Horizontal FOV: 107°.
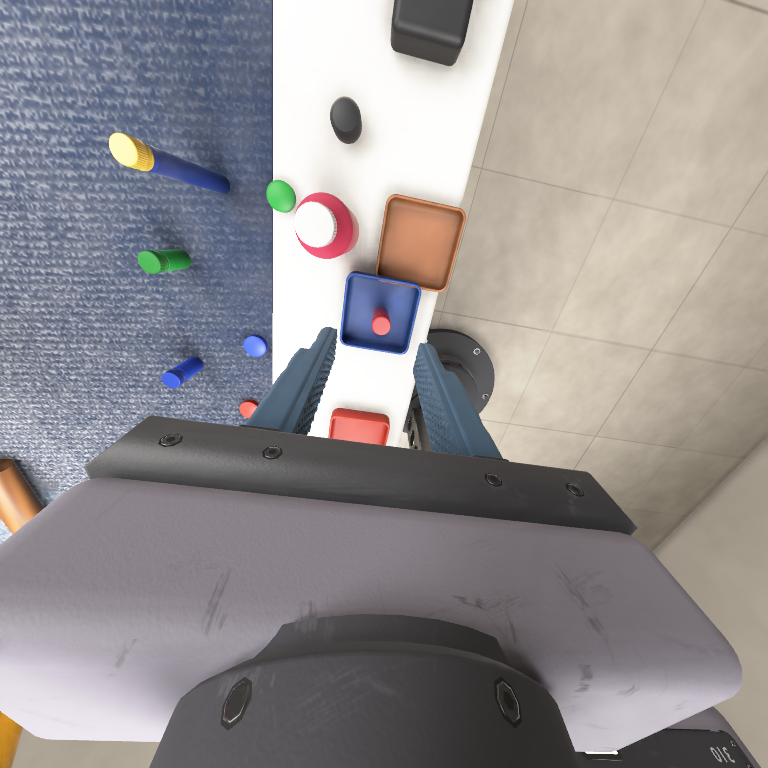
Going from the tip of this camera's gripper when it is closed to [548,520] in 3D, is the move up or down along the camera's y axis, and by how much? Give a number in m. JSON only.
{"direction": "down", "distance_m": 0.058}

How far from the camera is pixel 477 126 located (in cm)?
27.3

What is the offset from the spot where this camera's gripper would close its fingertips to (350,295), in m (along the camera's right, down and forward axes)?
(-0.035, -0.082, 0.132)

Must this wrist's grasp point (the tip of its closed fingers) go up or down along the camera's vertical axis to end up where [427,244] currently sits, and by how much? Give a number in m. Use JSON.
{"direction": "up", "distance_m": 0.133}

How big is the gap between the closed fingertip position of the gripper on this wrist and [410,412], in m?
0.903

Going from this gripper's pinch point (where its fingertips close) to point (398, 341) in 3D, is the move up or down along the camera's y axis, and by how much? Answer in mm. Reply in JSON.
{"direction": "up", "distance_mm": 31}

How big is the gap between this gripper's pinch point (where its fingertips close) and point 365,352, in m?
0.172

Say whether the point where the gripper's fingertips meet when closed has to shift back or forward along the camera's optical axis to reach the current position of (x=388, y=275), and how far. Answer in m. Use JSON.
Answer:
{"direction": "forward", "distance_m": 0.123}

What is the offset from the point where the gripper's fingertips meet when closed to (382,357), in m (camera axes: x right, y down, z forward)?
(0.003, -0.012, 0.174)

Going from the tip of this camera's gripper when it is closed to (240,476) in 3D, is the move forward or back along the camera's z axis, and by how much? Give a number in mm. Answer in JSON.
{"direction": "back", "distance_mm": 144}

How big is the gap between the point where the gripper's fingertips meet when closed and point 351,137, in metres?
0.213

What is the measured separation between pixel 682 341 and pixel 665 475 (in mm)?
797

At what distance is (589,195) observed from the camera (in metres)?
0.909

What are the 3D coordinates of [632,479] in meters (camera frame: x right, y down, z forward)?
(1.330, 0.511, 1.502)

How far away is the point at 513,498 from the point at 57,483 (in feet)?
2.364

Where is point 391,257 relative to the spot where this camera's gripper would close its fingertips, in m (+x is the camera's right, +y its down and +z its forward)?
(0.014, -0.120, 0.114)

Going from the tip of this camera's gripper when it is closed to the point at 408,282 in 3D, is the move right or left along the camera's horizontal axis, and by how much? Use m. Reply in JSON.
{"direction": "right", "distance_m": 0.033}

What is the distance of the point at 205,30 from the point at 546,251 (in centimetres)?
104.8

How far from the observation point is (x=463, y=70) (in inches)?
10.01

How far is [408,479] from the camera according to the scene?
7.1cm
